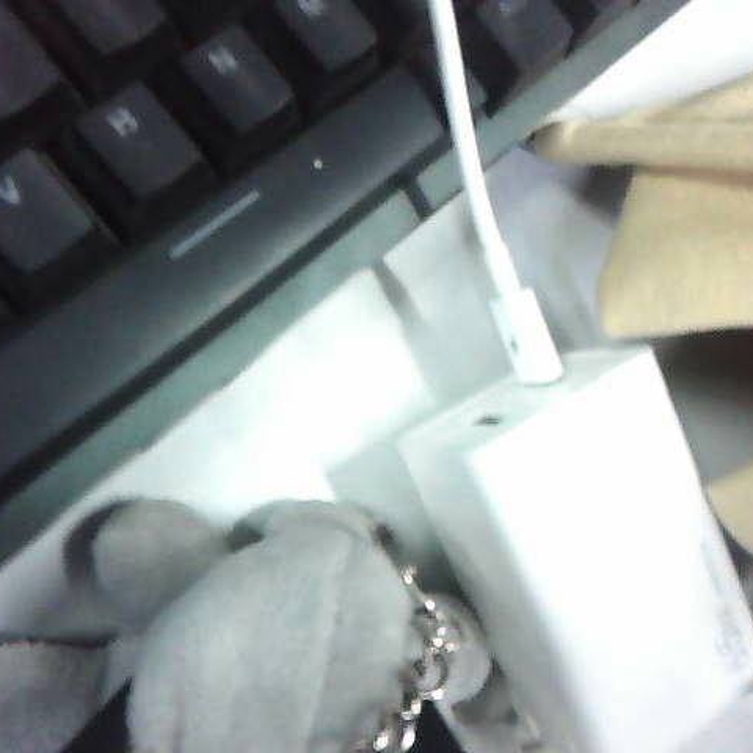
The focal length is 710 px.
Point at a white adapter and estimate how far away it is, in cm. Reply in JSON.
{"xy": [563, 498], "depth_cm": 11.9}
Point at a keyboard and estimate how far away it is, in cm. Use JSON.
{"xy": [96, 196], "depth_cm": 10.5}
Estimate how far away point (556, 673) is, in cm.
12.0
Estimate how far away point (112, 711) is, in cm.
8.1
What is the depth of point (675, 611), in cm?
12.7
